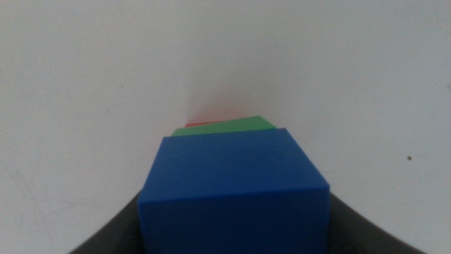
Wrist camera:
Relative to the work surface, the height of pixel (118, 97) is 0.0 centimeters.
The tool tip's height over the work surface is 12.1 centimeters.
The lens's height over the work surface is 23.6 centimeters.
